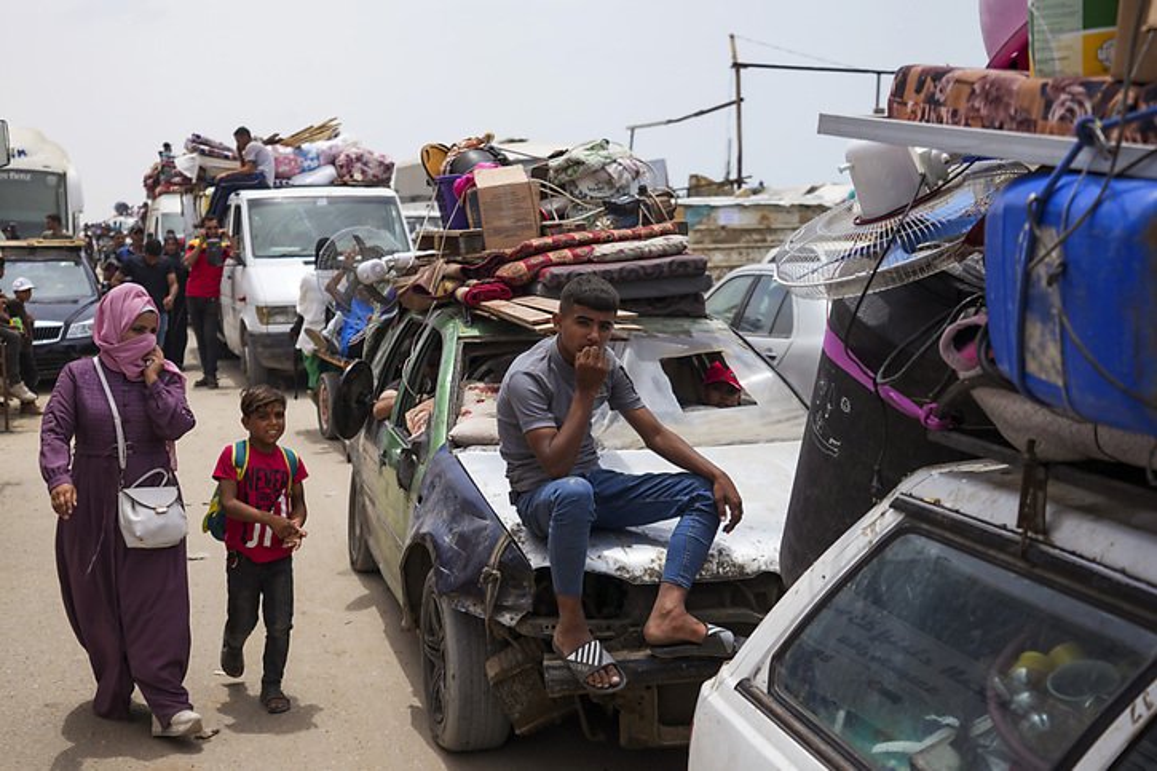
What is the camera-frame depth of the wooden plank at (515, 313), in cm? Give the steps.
Edges: (481, 303), (552, 326)
Actual span across the line of sight ≈ 31.5 cm
Apparent span = √((552 − 481)² + (326 − 303)²) = 75 px
Focal length ≈ 1340 px
Depth = focal length × actual span / apparent span = 1340 × 31.5 / 75 = 562.8 cm
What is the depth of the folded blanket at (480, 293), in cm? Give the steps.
Edges: (455, 298), (511, 287)
Actual span across the line of sight ≈ 25.8 cm
Apparent span = √((511 − 455)² + (298 − 287)²) = 57 px
Depth = focal length × actual span / apparent span = 1340 × 25.8 / 57 = 606.5 cm
